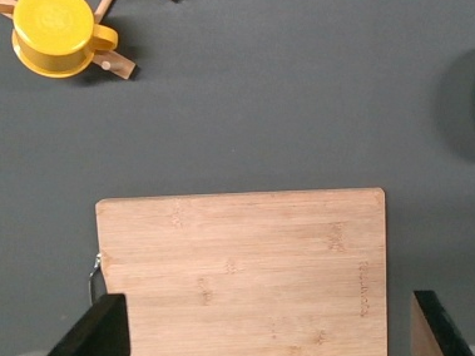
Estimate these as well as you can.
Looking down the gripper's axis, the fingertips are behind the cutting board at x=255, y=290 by 16 in.
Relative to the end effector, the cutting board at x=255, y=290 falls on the left.
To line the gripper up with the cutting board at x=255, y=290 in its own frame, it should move 2 in left and 6 in down.
